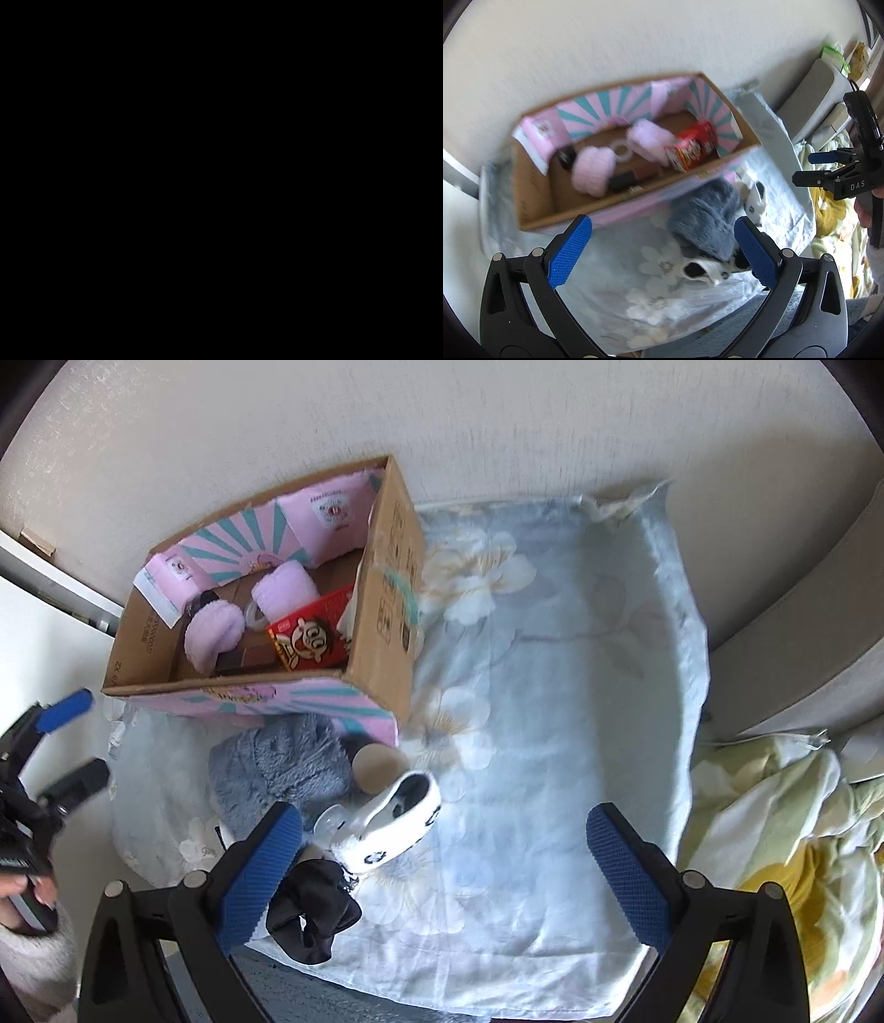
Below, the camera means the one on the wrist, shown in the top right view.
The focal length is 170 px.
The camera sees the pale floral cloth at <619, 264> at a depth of 219 mm.
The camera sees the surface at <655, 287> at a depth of 210 mm.
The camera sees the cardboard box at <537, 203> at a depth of 179 mm.
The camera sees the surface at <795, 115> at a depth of 422 mm.
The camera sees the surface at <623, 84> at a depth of 225 mm.
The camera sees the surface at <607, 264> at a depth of 216 mm.
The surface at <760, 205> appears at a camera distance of 229 mm.
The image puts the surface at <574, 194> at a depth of 244 mm.
